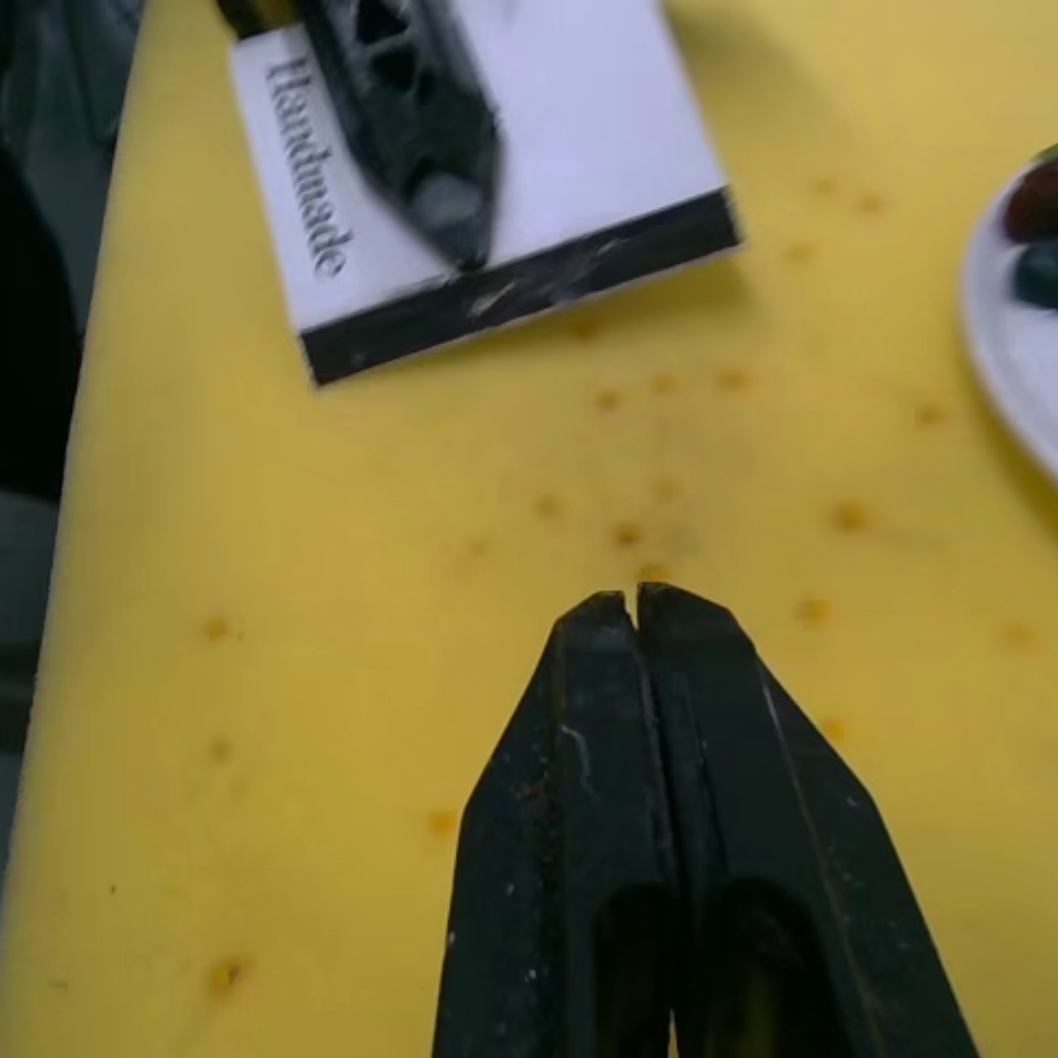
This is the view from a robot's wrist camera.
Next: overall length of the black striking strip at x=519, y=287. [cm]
8.1

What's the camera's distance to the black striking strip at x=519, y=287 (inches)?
6.1

